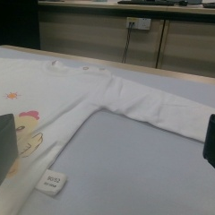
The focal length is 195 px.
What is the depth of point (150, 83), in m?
0.382
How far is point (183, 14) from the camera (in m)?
1.261
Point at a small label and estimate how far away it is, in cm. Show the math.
Position in the image: (51, 182)
Edge pixels: (46, 193), (57, 172)
Apparent size = √((57 - 46)² + (193 - 172)²) = 24 px
Actual size ≈ 2.1 cm
Depth = focal length · actual size / apparent size = 195 · 2.1 / 24 = 17.1 cm
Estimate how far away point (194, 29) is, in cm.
129.4
